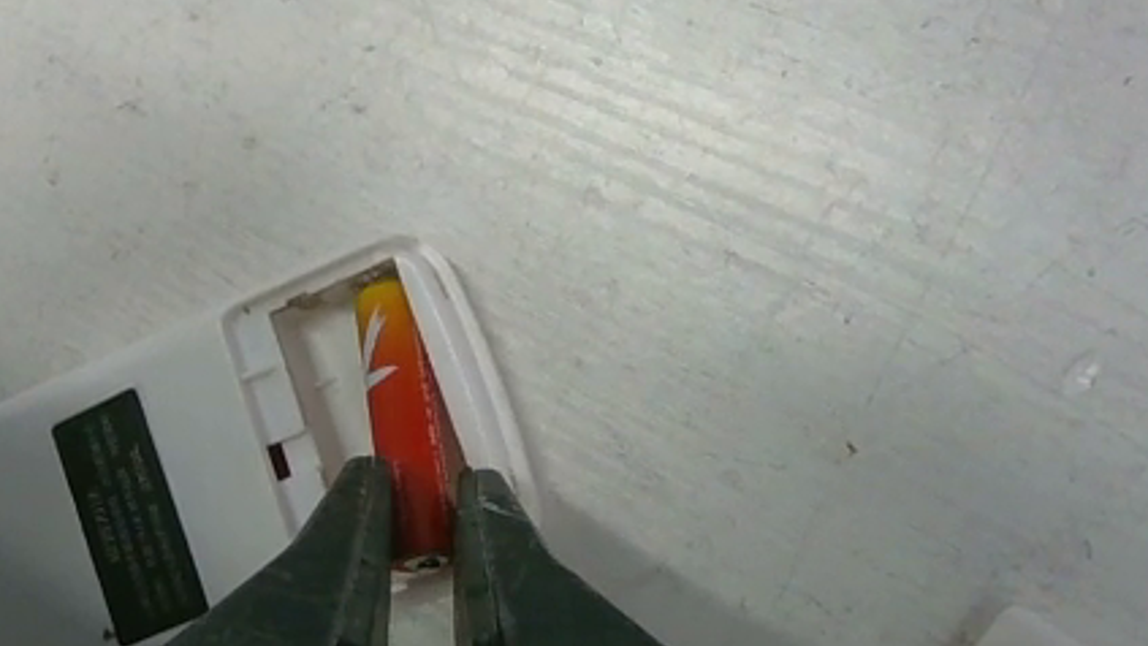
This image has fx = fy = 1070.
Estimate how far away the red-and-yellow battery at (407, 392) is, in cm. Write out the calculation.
Actual size: about 4.3 cm
Opposite edges: (387, 278), (437, 561)
Size in the image = sqrt((437 - 387)^2 + (561 - 278)^2) = 287 px
Depth = focal length * actual size / size in the image = 1070 * 4.3 / 287 = 16.0 cm
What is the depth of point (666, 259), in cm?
15.8
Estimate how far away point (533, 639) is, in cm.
8.6
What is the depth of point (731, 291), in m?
0.155
